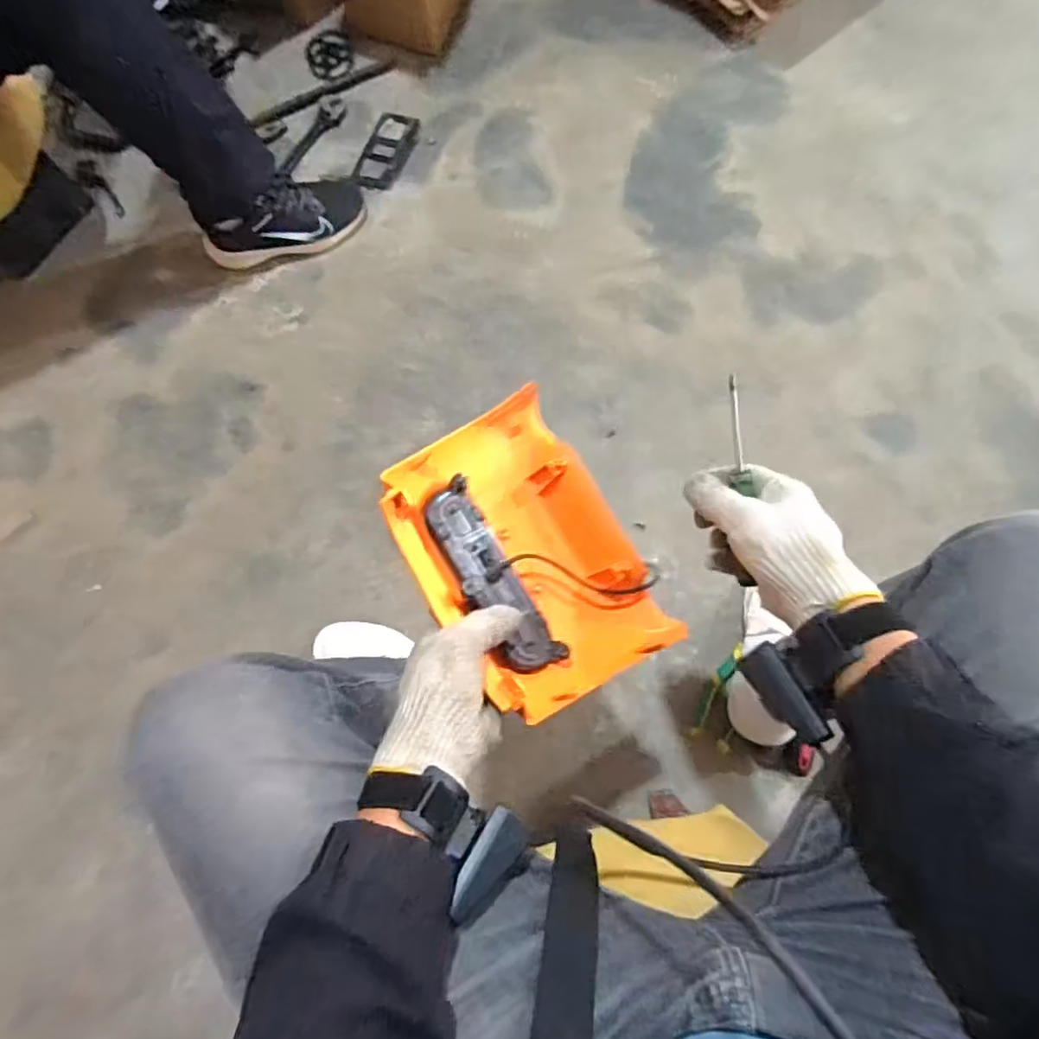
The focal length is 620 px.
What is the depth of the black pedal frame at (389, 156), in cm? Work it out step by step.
Endpoints: (406, 116), (367, 189)
Physical size ~ 13.6 cm
Size in pixels = sqrt((406 - 367)**2 + (189 - 116)**2) = 83 px
Distance = focal length * physical size / size in pixels = 620 * 13.6 / 83 = 101.6 cm
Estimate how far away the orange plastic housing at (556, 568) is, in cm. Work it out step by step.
Endpoints: (447, 433), (602, 686)
Physical size ~ 23.7 cm
Size in pixels = sqrt((602 - 447)**2 + (686 - 433)**2) = 297 px
Distance = focal length * physical size / size in pixels = 620 * 23.7 / 297 = 49.5 cm
